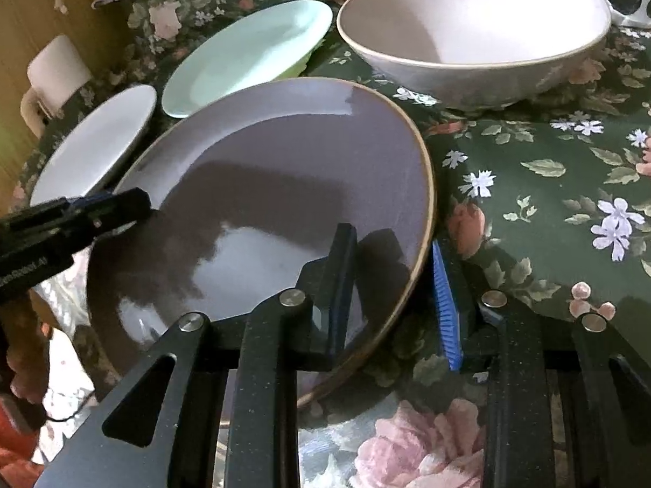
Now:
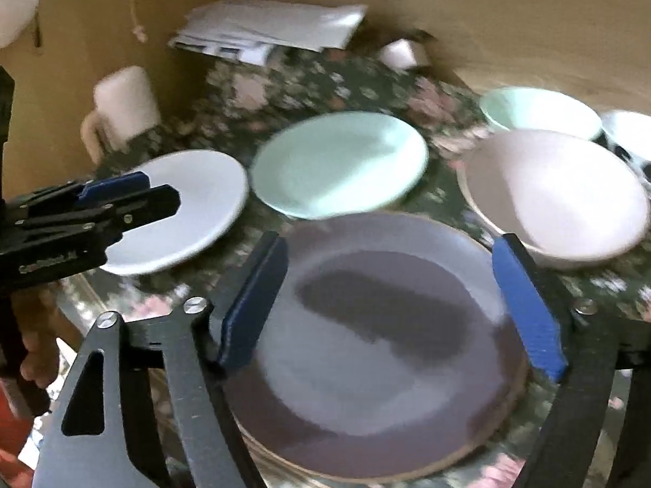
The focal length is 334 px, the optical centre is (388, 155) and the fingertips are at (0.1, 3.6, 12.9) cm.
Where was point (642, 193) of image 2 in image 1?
[599, 1]
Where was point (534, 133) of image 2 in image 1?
out of view
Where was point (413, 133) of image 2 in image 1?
[323, 9]
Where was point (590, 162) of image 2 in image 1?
out of view
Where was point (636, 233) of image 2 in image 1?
[598, 37]
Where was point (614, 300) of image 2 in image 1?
[587, 146]
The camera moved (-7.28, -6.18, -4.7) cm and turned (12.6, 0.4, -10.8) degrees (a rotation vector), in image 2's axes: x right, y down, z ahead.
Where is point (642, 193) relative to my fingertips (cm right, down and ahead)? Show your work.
Match in image 1: (599, 1)
Lens distortion: too large to triangulate
Depth ≈ 20.6 cm
Right of the camera ≈ 20.1 cm
Down from the camera ≈ 3.0 cm
Offset = (right, down, depth) − fingertips = (20.1, 3.0, 20.6) − (0.1, 3.6, 12.9) = (20.0, -0.6, 7.7) cm
Would closing now pinch that exact spot? no
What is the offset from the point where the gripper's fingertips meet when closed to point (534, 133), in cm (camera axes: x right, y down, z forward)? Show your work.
Match in image 1: out of view, so can't triangulate
Depth ≈ 29.6 cm
Right of the camera ≈ 13.9 cm
Down from the camera ≈ -2.1 cm
Offset = (right, down, depth) − fingertips = (13.9, -2.1, 29.6) − (0.1, 3.6, 12.9) = (13.8, -5.7, 16.7) cm
Would closing now pinch that exact spot? no
